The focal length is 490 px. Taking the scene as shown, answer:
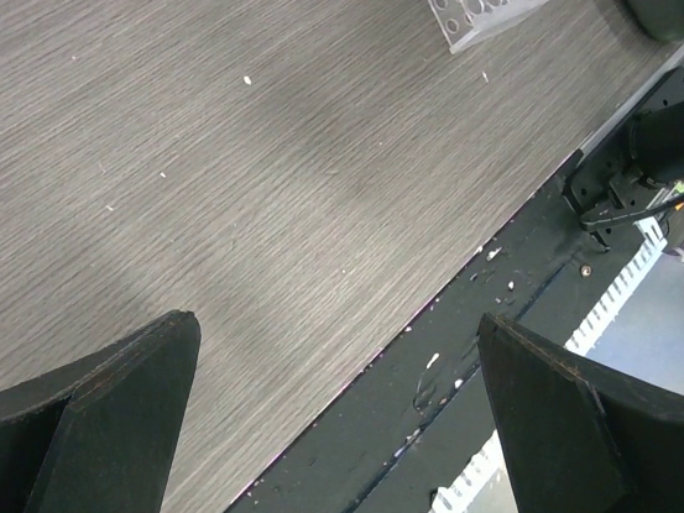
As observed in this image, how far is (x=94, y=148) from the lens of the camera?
0.886 ft

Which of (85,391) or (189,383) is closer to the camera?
(85,391)

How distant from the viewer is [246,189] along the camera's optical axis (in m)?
0.300

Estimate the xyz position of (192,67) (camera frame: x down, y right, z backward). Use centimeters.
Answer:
(-11.4, -9.0, -29.4)

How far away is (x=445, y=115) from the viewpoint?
35.9 centimetres

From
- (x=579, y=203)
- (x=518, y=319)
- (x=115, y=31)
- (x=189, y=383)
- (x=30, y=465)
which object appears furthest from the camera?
(x=579, y=203)

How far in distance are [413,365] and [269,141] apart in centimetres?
17.7

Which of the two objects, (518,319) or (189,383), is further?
(518,319)

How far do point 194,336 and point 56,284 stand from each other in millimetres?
154

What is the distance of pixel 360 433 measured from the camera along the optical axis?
1.032 feet

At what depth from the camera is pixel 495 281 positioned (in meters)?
0.364

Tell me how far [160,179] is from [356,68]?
0.500 ft

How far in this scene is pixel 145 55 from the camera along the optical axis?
0.931 feet

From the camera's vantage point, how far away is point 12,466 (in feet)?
0.217

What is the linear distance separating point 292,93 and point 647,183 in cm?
31.3

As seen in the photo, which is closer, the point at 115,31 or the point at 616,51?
the point at 115,31

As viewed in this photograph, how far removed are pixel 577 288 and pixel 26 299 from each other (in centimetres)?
38.2

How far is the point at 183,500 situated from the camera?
0.892 ft

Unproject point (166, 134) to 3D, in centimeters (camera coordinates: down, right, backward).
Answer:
(-7.1, -10.3, -28.5)

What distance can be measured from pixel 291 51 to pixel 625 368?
1.207ft

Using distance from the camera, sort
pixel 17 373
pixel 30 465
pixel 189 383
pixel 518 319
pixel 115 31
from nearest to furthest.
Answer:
pixel 30 465 → pixel 189 383 → pixel 17 373 → pixel 115 31 → pixel 518 319

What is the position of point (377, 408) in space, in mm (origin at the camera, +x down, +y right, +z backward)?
(101, 24, -320)

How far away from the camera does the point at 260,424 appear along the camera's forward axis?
0.956 ft
